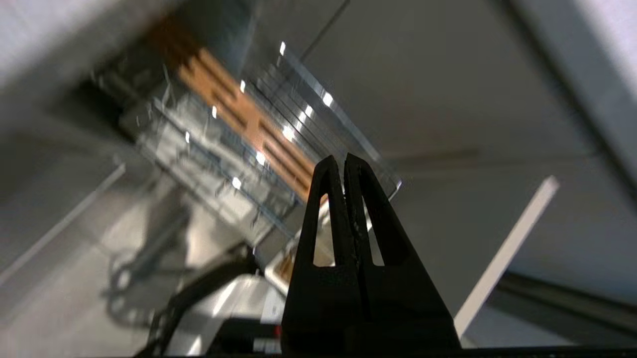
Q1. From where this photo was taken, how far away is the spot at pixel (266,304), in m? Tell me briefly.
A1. Maybe 0.76 m.

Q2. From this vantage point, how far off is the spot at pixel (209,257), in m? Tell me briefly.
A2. 0.93 m.

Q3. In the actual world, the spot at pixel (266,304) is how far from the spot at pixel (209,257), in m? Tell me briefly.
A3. Somewhere around 0.27 m.

